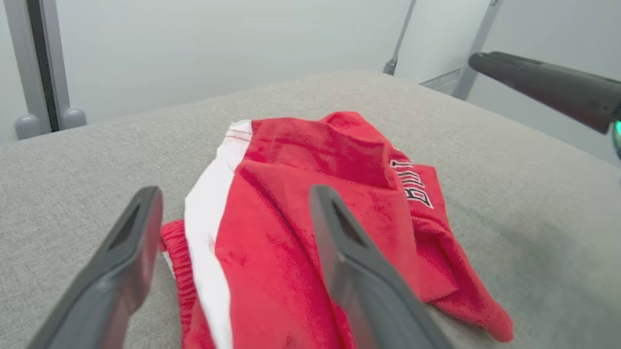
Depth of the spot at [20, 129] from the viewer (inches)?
The depth is 21.8 inches.
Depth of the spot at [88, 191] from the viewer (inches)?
The depth is 10.0 inches.
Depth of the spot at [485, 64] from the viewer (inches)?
The depth is 10.0 inches.
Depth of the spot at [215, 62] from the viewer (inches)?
The depth is 30.8 inches.
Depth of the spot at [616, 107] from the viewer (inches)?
The depth is 8.1 inches.
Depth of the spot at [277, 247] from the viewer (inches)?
The depth is 7.8 inches.
